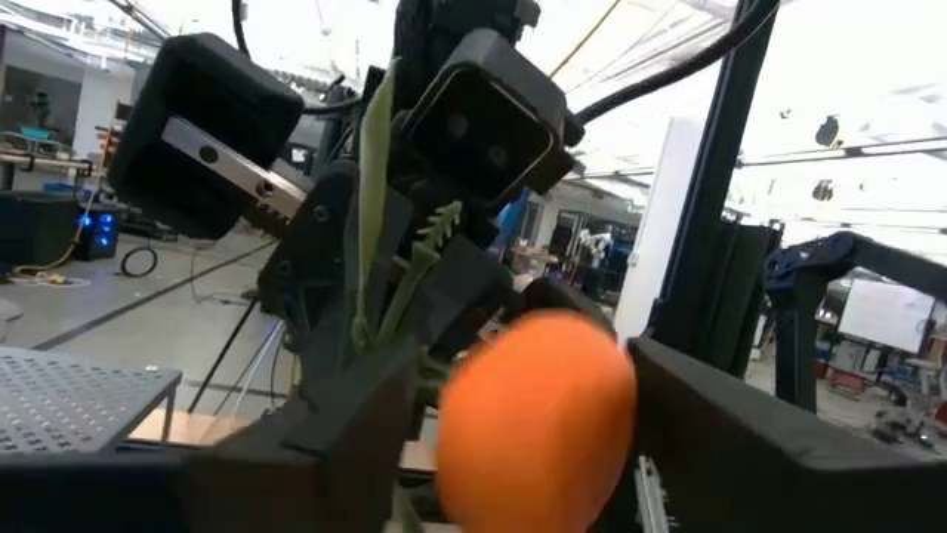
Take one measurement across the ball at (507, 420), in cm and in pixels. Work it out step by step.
Real size ≈ 3.7 cm
Endpoints: (438, 420), (634, 420)
Size in pixels = 634 - 438 = 196 px
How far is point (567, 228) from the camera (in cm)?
462.4
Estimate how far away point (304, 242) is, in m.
0.155
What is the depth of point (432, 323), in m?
0.156
